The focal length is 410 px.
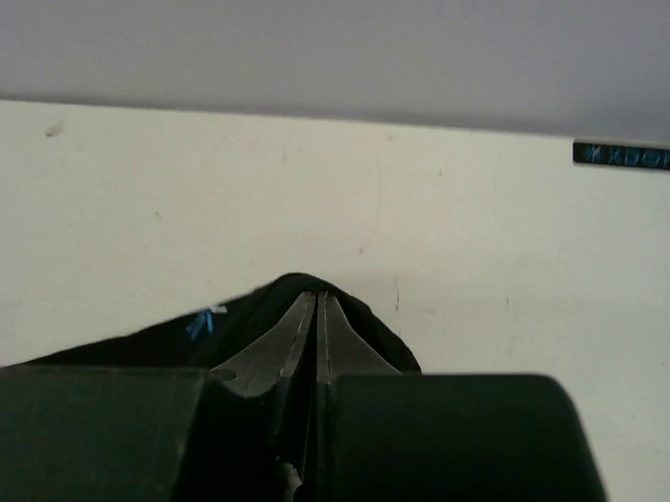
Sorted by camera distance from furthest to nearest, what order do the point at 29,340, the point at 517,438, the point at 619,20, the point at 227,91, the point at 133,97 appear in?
the point at 133,97 → the point at 227,91 → the point at 29,340 → the point at 619,20 → the point at 517,438

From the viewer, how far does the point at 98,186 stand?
55.4 cm

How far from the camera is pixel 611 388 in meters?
0.35

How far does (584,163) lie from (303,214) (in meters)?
0.32

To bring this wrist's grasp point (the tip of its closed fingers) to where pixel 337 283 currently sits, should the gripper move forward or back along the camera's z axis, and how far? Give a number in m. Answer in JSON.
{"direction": "forward", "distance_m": 0.286}

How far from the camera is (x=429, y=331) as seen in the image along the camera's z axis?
399 millimetres

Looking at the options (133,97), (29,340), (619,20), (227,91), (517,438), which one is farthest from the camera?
(133,97)

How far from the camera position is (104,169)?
0.57 metres

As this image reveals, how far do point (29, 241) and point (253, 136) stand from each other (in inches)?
12.81

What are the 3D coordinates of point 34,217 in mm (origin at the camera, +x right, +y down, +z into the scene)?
(-409, -55, 550)

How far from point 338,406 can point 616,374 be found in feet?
1.37

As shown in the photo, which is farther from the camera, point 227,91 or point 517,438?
point 227,91

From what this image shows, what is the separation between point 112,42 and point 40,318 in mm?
353

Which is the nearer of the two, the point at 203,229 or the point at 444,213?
the point at 444,213

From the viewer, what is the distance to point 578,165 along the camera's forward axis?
0.45m

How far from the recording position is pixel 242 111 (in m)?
0.57

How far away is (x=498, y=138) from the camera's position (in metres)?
0.48

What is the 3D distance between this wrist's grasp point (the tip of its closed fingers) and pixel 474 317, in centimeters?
28.9

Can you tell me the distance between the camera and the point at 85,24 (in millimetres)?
499

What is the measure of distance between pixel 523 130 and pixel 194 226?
1.366 ft

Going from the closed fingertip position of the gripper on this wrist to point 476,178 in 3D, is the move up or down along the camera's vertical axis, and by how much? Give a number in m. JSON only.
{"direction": "up", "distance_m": 0.106}

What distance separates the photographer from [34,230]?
0.54m

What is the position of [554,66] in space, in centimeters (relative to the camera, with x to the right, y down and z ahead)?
(22.3, -19.5, 41.3)

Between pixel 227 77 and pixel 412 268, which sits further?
pixel 227 77

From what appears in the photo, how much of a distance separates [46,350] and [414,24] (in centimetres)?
53.1

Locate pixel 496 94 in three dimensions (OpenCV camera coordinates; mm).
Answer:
(182, -183, 458)

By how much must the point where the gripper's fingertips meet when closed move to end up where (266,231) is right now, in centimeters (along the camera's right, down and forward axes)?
(-7.4, -4.6, 32.9)
